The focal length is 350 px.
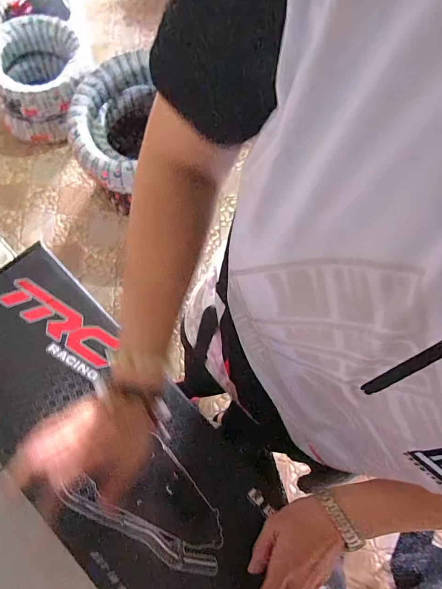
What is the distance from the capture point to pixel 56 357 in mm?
413

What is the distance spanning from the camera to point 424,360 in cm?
17.2

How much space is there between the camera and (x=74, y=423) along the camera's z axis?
1.028ft

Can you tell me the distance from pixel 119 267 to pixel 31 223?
44.9 centimetres

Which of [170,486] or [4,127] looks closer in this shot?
[170,486]

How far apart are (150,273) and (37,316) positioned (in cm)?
21.4

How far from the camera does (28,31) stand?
73.03 inches

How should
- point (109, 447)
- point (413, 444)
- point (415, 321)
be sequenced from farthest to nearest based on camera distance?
point (109, 447), point (413, 444), point (415, 321)

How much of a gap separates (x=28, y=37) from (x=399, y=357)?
2271 millimetres

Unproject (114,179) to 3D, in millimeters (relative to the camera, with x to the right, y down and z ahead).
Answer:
(-388, -366, 1325)

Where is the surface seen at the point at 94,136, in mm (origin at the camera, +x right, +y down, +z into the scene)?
(-489, -541, 1435)

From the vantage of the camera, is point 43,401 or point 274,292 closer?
point 274,292

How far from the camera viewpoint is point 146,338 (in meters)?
0.326

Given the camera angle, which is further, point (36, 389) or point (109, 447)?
point (36, 389)

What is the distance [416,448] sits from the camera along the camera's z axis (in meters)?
0.194

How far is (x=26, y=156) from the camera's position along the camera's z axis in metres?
1.782

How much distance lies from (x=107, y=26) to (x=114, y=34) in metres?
0.049

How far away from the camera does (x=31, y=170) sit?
5.678 ft

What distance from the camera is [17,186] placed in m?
1.665

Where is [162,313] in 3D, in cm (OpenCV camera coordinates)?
(-5.8, 2.2, 33.2)

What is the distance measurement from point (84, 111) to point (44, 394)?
1.308 meters

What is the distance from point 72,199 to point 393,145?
5.733ft

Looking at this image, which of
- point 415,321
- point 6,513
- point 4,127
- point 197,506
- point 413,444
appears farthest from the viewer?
point 4,127
